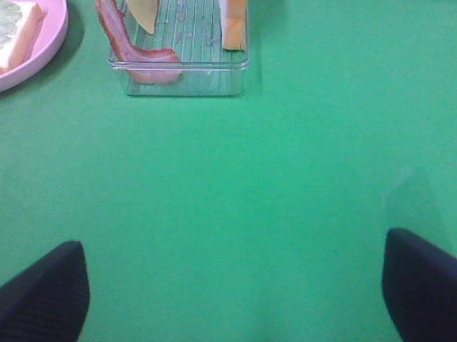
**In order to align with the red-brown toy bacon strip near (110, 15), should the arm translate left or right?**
Left.

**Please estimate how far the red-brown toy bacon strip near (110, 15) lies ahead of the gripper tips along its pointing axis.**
Around 32.2 centimetres forward.

